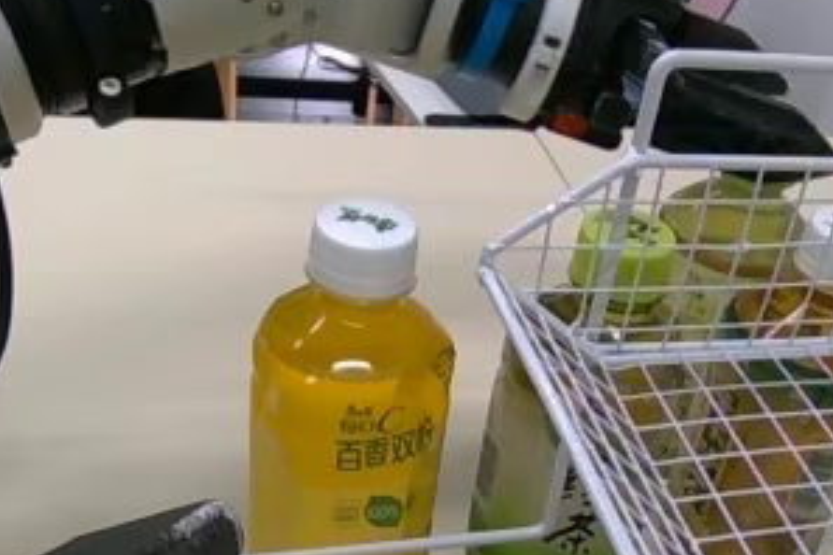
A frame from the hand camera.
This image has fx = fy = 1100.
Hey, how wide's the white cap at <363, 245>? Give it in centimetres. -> 2.8 cm
